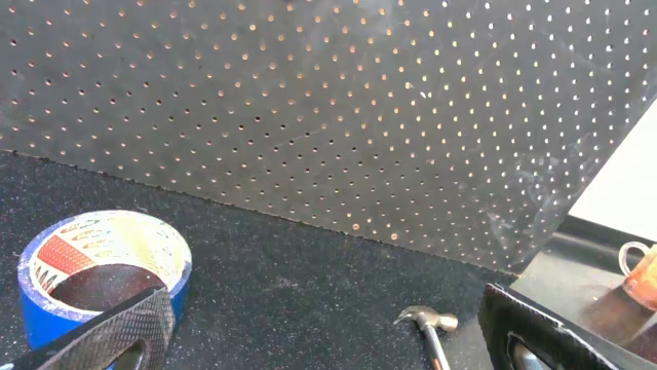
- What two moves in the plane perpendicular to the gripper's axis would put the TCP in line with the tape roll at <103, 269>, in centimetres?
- 16.9 centimetres left and 9.7 centimetres down
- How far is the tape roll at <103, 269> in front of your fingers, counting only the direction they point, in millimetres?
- 114 millimetres
